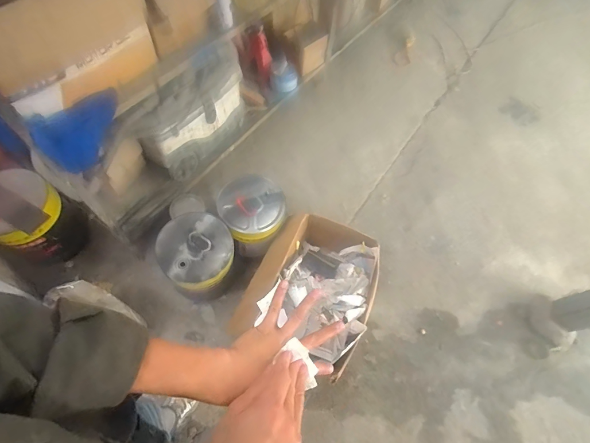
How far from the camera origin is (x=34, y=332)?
0.924 ft

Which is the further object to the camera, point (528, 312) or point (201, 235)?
point (528, 312)

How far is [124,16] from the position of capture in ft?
2.82

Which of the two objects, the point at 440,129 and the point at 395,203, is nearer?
the point at 395,203

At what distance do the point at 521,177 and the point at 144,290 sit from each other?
2125 millimetres

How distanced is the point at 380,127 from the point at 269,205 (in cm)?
113.0

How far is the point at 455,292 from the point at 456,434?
1.799 feet

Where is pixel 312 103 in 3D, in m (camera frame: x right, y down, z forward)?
(0.103, -0.693, 1.925)

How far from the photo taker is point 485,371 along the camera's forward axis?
1.35m

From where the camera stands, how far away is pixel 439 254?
155.5cm

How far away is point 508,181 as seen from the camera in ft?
6.19

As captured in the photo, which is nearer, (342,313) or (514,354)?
(342,313)

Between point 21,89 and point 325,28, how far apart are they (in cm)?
152.4

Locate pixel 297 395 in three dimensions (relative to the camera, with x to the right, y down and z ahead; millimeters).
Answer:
(3, 193, 363)

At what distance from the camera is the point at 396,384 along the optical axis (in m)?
1.28

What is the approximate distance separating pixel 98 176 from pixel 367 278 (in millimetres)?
1017

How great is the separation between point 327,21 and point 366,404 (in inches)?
72.97

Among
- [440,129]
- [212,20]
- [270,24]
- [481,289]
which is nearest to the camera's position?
[212,20]

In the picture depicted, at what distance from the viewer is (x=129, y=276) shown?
146.9 centimetres

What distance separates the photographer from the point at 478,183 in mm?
1827

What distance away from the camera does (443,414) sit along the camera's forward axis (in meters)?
1.25

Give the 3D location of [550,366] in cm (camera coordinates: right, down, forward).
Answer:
(104.3, 59.3, 133.6)

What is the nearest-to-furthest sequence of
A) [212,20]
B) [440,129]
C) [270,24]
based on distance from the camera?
[212,20], [270,24], [440,129]
